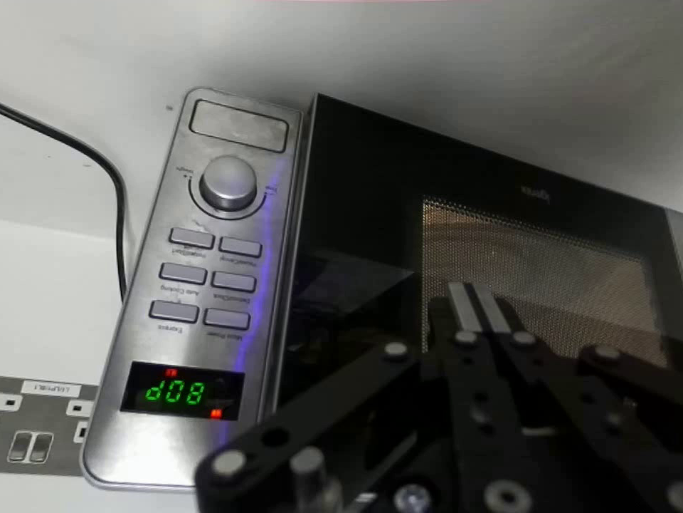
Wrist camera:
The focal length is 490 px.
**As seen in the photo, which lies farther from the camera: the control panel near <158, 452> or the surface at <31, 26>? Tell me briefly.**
The surface at <31, 26> is further away.

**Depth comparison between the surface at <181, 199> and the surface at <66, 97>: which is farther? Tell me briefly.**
The surface at <66, 97>.

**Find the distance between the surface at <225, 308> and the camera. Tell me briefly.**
27.2 cm, roughly.

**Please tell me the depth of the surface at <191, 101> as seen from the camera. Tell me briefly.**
The camera is 32.1 cm from the surface at <191, 101>.

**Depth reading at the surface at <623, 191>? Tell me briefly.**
Its depth is about 41.9 cm.

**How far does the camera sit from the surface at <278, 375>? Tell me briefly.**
That's 25.1 cm.

